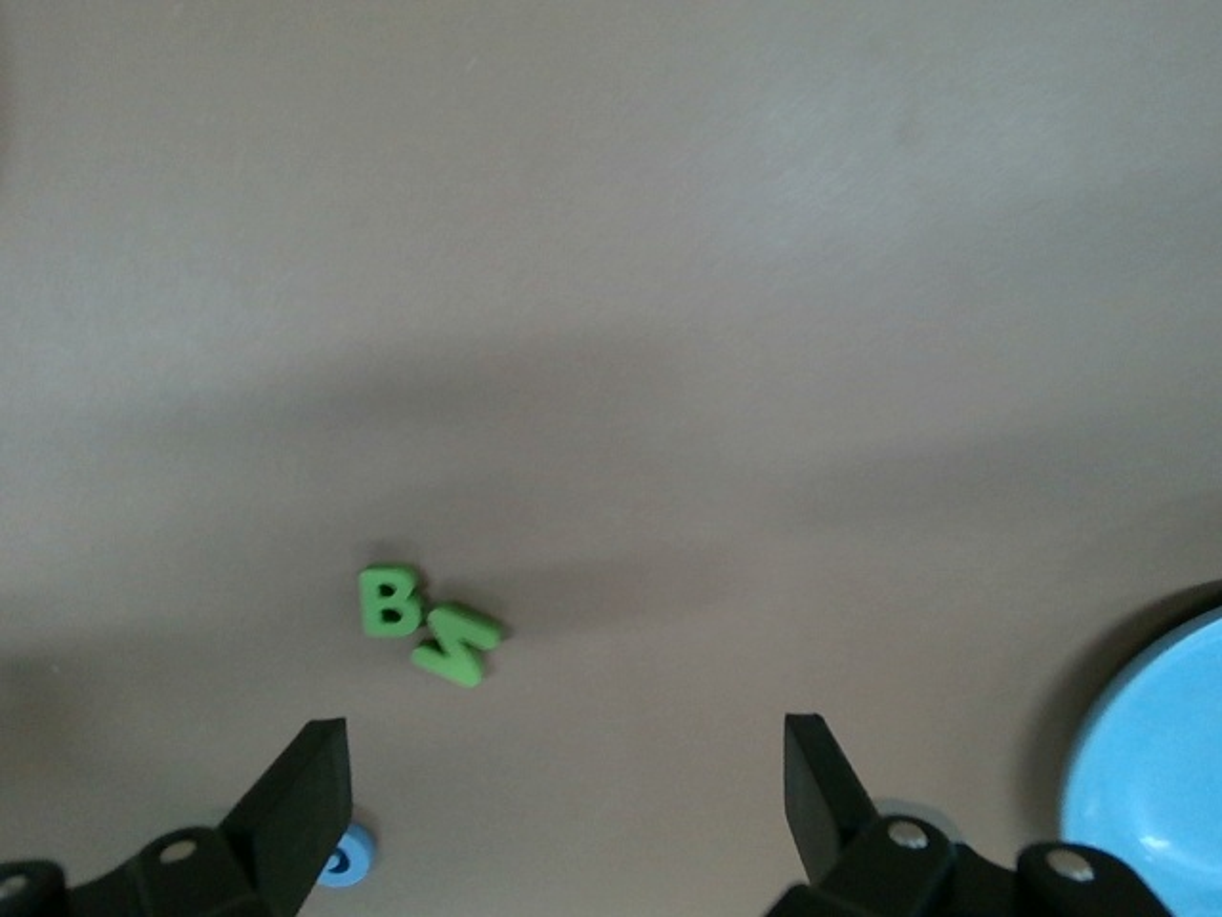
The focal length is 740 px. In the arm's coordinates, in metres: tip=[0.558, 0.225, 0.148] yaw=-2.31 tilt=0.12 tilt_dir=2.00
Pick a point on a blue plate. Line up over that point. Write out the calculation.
Blue plate: at (1142, 788)
Spot straight below the gripper: (602, 520)
Gap right in the image ≈ 0.244 m
Gap up in the image ≈ -0.129 m
Image right, in the arm's axes = (cos(yaw), sin(yaw)) = (cos(-2.31), sin(-2.31)) = (-0.674, -0.739)
Image up, in the arm's axes = (-sin(yaw), cos(yaw)) = (0.739, -0.674)
Move = gap right × image right + gap up × image up = 0.244 × (-0.674, -0.739) + (-0.129) × (0.739, -0.674) = (-0.260, -0.093) m
Target = tip + move = (0.558, 0.225) + (-0.260, -0.093) = (0.298, 0.132) m
Distance to move = √((-0.260)² + (-0.093)²) = 0.276 m
Lined up before the move (within 0.02 m)? 0.276 ≥ 0.02, so no
